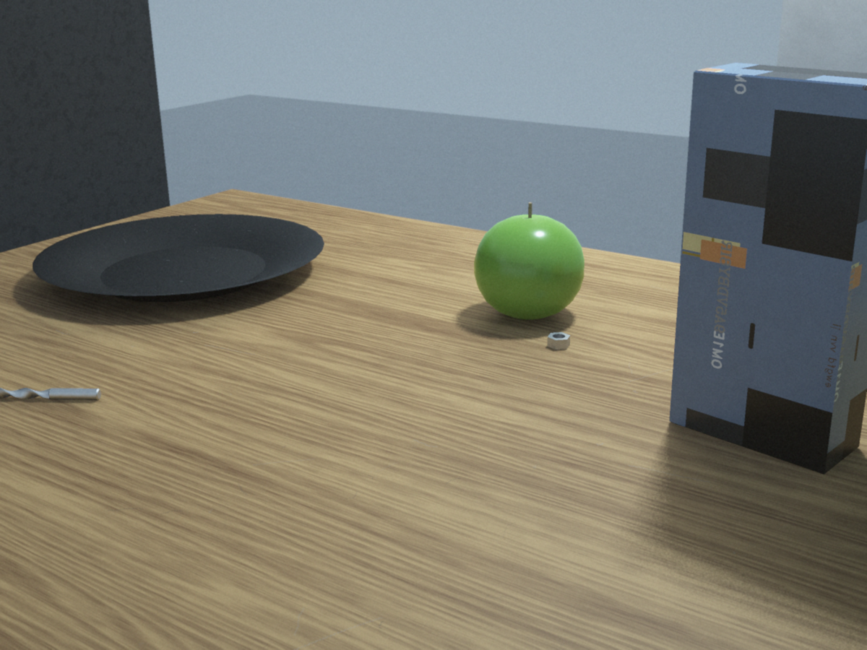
> Find which of the box at (774, 263) and the nut at (558, 341) lies farther from the camera.
nut
> Report the depth value at the plate at (178, 256). (Unit: centimetres) Just the number.
86
> Camera-to-spot at (125, 232) range? (Unit: centimetres) Just the number.
89
> depth check: the spot at (840, 219) vs the spot at (554, 260), which is farther
spot at (554, 260)
> Depth of the spot at (446, 185) from the viewer? (Unit: centimetres) Just the number.
427
